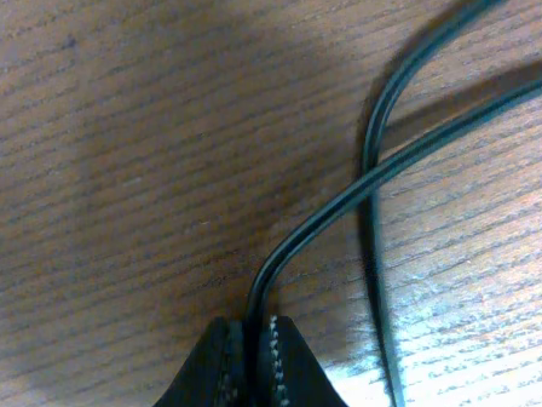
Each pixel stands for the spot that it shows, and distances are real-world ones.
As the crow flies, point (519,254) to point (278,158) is 2.5 in.
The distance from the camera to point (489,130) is 3.7 in.
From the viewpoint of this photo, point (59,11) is 3.5 in away.
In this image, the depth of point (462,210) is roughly 3.8 in.
